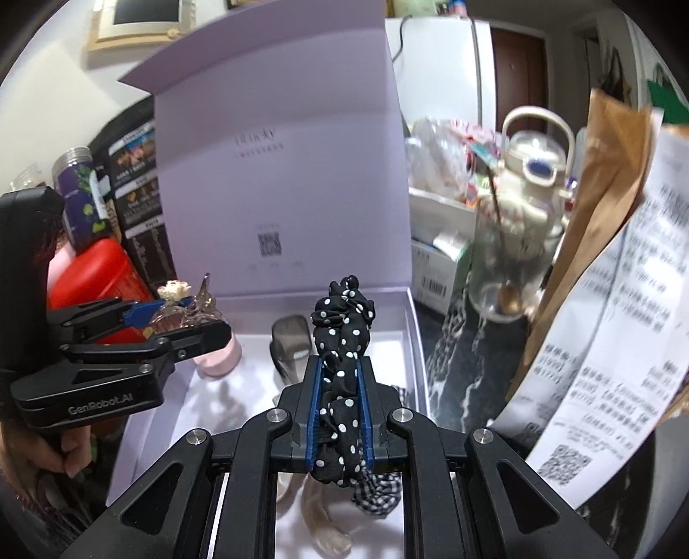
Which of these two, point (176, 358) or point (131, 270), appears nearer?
point (176, 358)

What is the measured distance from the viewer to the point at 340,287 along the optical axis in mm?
136

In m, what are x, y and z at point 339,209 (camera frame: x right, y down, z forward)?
(0.000, -0.062, 0.189)

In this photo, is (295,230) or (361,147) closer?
(361,147)

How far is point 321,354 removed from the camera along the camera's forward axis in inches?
4.54

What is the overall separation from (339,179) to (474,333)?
187mm

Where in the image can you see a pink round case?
(220, 357)

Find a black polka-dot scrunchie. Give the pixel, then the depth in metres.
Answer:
[342, 340], 0.118 metres

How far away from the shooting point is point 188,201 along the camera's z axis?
0.652 feet

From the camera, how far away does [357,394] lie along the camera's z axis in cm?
9.9

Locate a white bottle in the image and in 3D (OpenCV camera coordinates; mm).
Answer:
[535,188], at (207, -112, 208)

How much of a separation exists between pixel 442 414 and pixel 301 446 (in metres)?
0.156

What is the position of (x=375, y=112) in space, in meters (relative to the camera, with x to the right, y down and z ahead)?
(0.026, -0.131, 0.157)

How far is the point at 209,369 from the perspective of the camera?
0.222 metres

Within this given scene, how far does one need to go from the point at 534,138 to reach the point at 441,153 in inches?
4.77

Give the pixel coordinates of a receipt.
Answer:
(620, 301)

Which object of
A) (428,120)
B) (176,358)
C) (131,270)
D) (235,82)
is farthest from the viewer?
(428,120)

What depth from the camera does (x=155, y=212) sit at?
0.213m

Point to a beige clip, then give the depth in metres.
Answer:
[319,520], 0.110 metres

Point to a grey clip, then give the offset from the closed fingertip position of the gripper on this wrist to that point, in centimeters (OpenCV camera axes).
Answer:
(293, 344), offset (-3.6, 0.3, 7.0)

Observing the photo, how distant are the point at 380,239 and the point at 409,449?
15.6cm

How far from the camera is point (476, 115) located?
563 mm

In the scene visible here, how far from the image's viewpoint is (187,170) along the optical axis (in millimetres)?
187
